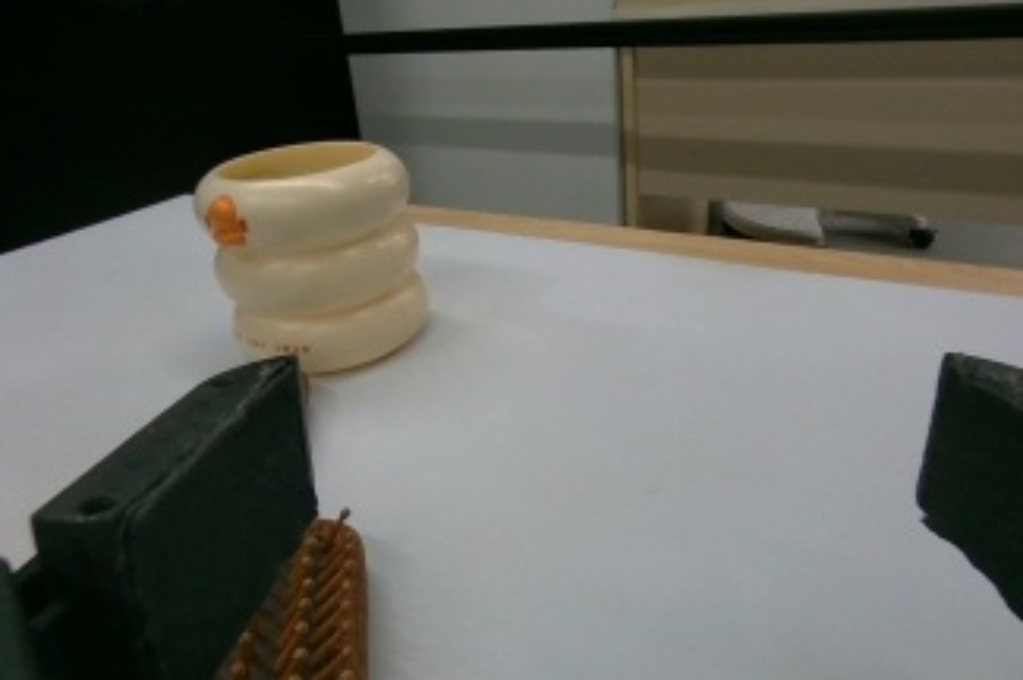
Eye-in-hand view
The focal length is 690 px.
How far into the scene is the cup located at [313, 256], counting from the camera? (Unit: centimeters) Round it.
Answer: I'd estimate 32 cm.
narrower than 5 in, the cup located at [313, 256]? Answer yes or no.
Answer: yes
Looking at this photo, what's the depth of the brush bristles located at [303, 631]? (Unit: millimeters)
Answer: It's about 179 mm away.
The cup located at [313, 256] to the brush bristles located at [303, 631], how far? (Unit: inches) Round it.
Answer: That's roughly 7 in.
